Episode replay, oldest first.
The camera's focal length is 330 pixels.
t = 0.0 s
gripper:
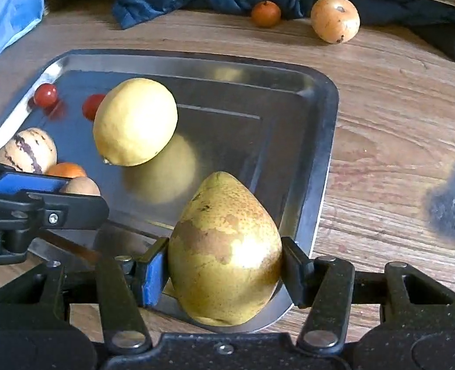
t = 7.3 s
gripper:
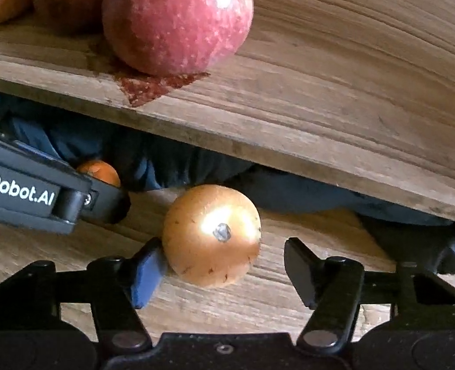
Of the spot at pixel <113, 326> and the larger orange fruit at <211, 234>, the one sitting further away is the larger orange fruit at <211, 234>.
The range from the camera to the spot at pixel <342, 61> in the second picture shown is 169mm.
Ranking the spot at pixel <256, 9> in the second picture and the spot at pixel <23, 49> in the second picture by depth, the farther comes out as the spot at pixel <256, 9> in the second picture.
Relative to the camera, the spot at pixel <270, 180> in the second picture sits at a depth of 172mm.
